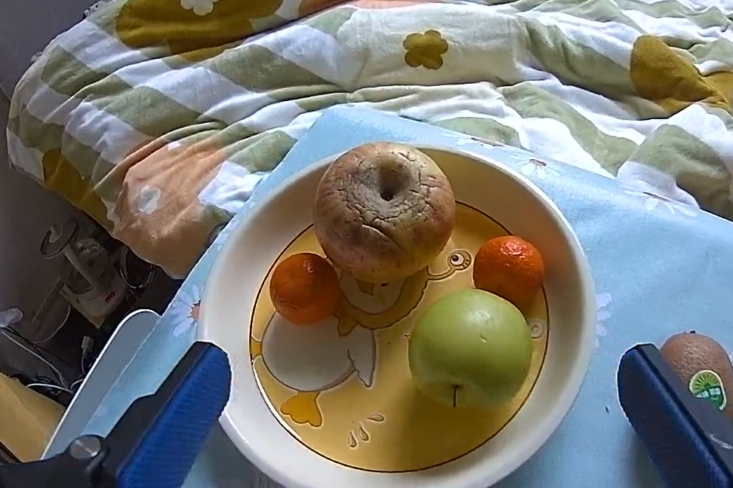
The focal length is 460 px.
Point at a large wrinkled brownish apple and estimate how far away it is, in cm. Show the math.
Location: (383, 201)
Edges: (384, 142), (384, 282)
Apparent size = 282 − 142 = 140 px
True size ≈ 6.9 cm
Distance from the camera = focal length × true size / apparent size = 460 × 6.9 / 140 = 22.7 cm
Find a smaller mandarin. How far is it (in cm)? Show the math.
Location: (509, 269)
Edges: (477, 252), (541, 283)
Apparent size = √((541 − 477)² + (283 − 252)²) = 71 px
True size ≈ 3.5 cm
Distance from the camera = focal length × true size / apparent size = 460 × 3.5 / 71 = 22.7 cm
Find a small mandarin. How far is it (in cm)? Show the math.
Location: (303, 290)
Edges: (269, 295), (338, 282)
Apparent size = √((338 − 269)² + (295 − 282)²) = 70 px
True size ≈ 3.6 cm
Distance from the camera = focal length × true size / apparent size = 460 × 3.6 / 70 = 23.7 cm
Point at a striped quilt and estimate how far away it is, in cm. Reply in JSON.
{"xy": [568, 35], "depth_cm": 61.8}
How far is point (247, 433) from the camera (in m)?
0.188
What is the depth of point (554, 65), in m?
0.616
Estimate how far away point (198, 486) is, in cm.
20.1
